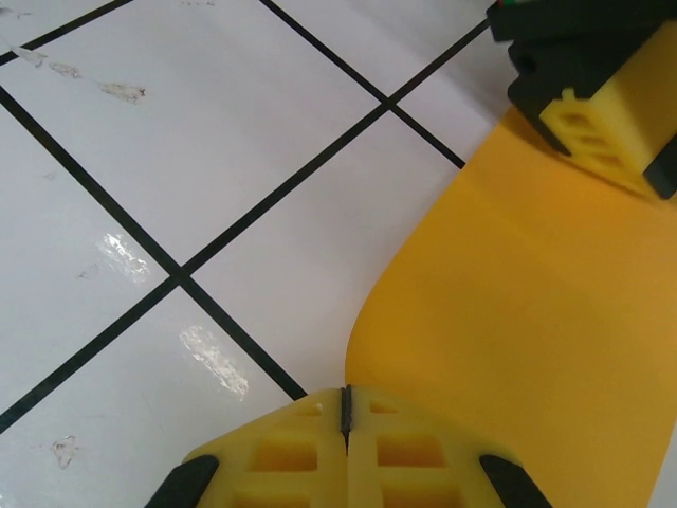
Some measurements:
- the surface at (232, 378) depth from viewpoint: 11.7 centimetres.
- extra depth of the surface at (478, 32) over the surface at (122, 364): 7.0 centimetres.
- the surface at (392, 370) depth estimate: 12.0 centimetres.
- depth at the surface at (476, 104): 16.8 centimetres.
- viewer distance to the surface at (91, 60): 14.7 centimetres.
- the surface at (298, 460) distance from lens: 7.2 centimetres.
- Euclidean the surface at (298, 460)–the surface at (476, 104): 15.0 centimetres.
